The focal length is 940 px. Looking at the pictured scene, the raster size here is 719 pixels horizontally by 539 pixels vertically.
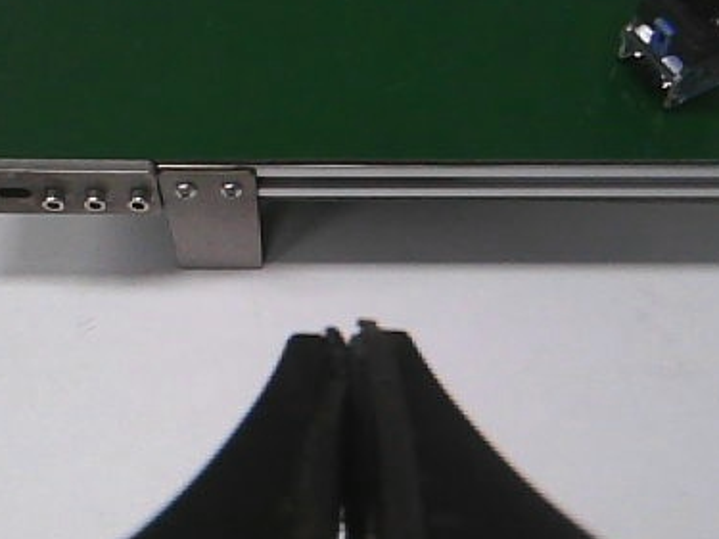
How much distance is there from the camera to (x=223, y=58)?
33.6 cm

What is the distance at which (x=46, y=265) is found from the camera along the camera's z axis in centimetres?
37.2

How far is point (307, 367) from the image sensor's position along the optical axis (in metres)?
0.11

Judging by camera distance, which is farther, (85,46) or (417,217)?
(417,217)

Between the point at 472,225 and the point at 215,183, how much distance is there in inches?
4.71

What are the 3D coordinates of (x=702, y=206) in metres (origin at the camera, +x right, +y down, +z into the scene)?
(0.144, -0.027, 0.398)

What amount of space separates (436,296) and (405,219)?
0.04 metres

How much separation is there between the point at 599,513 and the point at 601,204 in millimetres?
127

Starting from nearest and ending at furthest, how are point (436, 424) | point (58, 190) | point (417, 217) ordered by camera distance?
point (436, 424), point (58, 190), point (417, 217)

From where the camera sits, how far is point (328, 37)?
343 millimetres

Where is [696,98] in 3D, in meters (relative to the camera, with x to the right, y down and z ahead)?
(0.121, -0.061, 0.336)

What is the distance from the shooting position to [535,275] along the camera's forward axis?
380 mm

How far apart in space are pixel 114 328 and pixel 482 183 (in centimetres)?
15.0

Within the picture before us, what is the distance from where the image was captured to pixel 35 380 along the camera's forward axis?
13.79 inches

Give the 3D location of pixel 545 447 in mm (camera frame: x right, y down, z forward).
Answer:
(66, 63, 346)

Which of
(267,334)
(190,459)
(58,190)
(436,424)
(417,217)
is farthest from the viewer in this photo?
(417,217)

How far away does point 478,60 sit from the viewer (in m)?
0.34

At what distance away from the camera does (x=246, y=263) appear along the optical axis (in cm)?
37.0

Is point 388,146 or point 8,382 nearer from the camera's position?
point 388,146

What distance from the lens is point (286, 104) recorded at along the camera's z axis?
327 mm

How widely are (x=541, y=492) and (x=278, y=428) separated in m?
0.26

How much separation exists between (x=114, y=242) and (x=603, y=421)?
20.0 centimetres

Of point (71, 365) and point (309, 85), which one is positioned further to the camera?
point (71, 365)
